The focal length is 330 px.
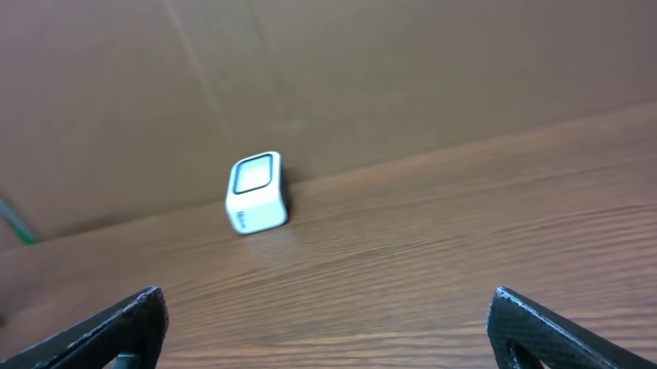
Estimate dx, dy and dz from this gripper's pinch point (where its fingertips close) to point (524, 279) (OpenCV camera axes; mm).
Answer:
(183, 54, 209)

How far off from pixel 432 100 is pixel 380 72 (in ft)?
0.335

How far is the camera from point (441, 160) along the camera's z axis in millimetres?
564

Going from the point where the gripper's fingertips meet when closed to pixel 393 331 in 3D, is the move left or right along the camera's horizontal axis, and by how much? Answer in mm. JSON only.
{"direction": "right", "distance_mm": 62}

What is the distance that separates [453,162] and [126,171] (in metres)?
0.674

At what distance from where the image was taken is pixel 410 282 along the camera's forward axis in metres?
0.345

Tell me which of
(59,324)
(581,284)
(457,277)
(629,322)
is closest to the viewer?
(629,322)

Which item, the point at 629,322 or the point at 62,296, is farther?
the point at 62,296

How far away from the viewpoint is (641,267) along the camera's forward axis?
27.8cm

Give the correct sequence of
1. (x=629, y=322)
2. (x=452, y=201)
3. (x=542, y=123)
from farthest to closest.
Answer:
(x=542, y=123) > (x=452, y=201) > (x=629, y=322)

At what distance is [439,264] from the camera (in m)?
0.354

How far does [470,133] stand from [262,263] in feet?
1.359

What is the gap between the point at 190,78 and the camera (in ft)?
2.005

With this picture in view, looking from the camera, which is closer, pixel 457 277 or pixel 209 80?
pixel 457 277

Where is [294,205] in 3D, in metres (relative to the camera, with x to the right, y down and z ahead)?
(-0.056, 0.040, 0.592)

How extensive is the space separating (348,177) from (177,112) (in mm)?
357

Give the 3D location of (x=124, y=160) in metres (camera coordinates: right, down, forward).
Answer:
(-0.435, -0.049, 0.717)

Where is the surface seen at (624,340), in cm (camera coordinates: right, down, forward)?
(21.1, 11.1, 23.3)

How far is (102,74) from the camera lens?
633mm

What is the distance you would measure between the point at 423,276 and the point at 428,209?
12.5 centimetres

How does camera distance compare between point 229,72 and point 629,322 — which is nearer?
point 629,322

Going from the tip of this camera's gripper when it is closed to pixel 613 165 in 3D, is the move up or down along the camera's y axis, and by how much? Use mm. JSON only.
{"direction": "up", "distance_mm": 57}

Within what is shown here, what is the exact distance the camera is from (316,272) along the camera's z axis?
0.409m

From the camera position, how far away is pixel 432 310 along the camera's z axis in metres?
0.306

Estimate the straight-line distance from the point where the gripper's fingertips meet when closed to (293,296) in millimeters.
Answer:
307

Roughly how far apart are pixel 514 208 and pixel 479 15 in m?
0.304

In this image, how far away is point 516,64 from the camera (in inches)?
20.61
